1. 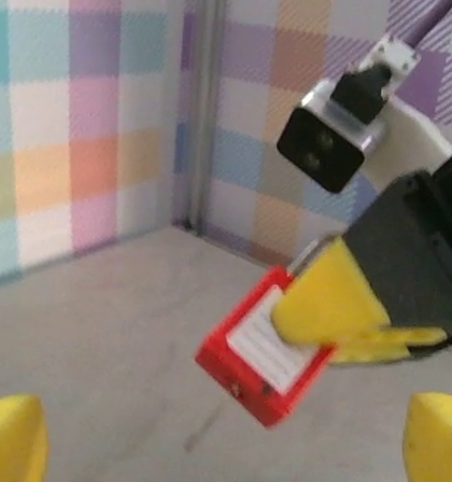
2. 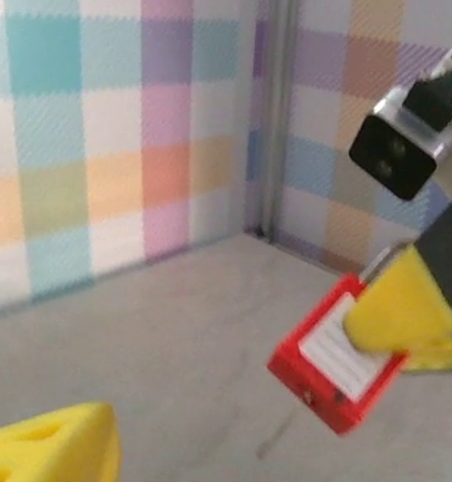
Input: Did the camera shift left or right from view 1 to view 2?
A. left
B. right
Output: A.
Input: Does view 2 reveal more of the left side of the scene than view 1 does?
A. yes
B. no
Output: A.
